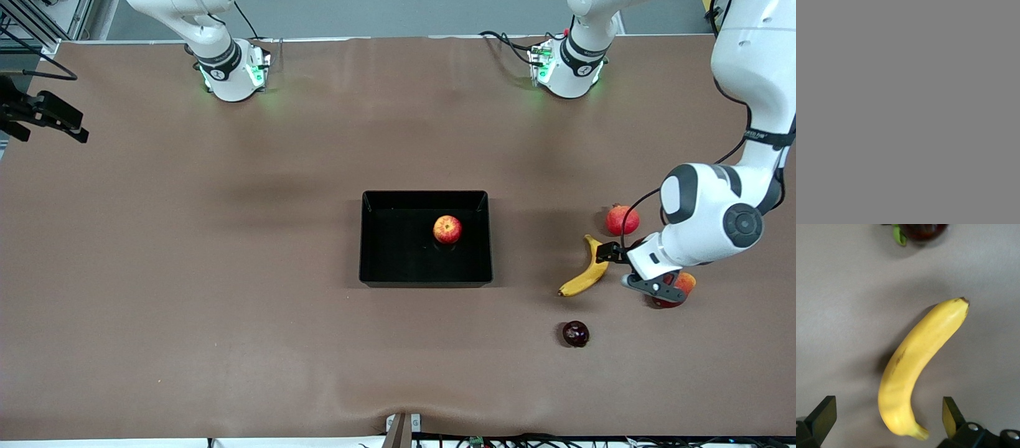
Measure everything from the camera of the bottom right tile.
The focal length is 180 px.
1. Looking down from my wrist, is the banana located at 913,364 off to my left? Return a boolean.
false
2. Which direction along the image's vertical axis must the gripper shift to point at the banana located at 913,364?
up
3. How far forward of the tool tip is the banana located at 913,364, along the tool axis?
about 0.038 m
